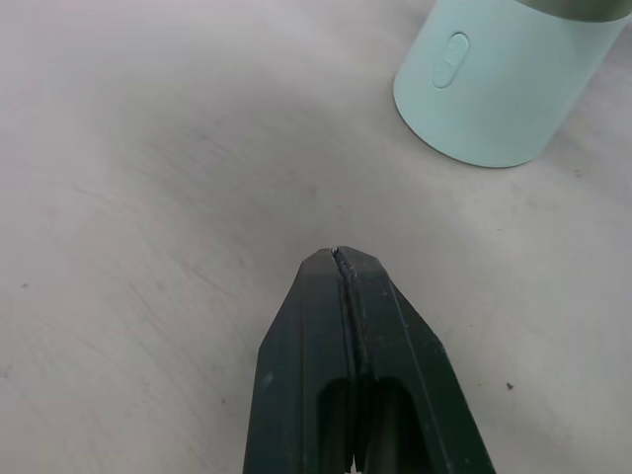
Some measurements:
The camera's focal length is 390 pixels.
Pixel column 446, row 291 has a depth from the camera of 5.1 in.
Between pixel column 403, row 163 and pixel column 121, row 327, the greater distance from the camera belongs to pixel column 403, row 163.
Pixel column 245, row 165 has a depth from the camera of 5.9 in.
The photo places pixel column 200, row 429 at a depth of 3.9 in.
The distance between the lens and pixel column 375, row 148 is 6.4 in.
